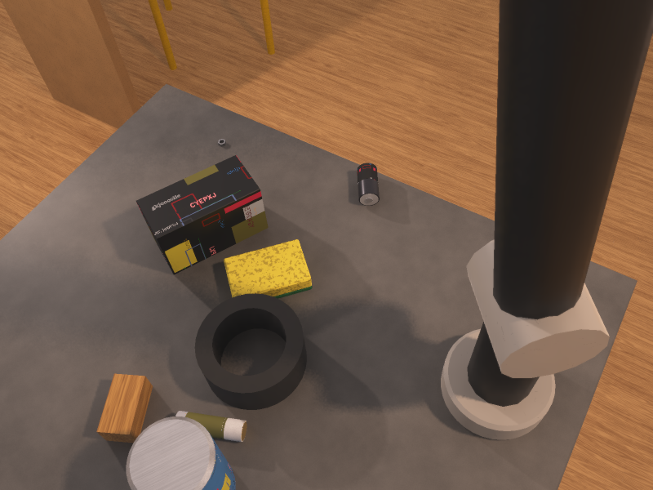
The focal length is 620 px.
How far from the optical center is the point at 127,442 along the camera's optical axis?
63.1cm

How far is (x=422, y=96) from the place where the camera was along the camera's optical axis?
222.8 centimetres

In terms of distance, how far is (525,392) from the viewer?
0.578m

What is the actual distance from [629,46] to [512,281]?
0.661ft

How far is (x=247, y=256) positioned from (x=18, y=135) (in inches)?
72.26

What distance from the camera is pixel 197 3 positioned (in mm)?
2603

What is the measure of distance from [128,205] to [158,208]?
0.124 meters

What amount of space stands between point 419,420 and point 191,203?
0.342 metres

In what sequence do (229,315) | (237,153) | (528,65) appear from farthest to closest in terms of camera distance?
(237,153)
(229,315)
(528,65)

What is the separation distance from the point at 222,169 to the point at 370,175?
0.186 meters

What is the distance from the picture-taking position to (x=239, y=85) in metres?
2.306

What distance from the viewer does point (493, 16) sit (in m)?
2.466

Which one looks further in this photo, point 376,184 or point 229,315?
point 376,184

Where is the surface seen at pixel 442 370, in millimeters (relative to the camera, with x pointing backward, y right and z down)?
(-644, 121, 130)

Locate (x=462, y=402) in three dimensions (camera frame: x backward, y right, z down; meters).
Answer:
(-0.604, 0.132, 0.153)

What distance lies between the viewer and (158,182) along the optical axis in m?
0.826

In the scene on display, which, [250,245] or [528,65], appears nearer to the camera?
[528,65]

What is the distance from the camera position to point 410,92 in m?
2.243

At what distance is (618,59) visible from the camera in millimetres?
251

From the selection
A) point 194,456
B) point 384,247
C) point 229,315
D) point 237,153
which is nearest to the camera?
point 194,456

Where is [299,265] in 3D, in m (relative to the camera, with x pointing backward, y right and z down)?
(-0.713, -0.030, 0.024)

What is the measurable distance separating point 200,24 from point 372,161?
3.340ft
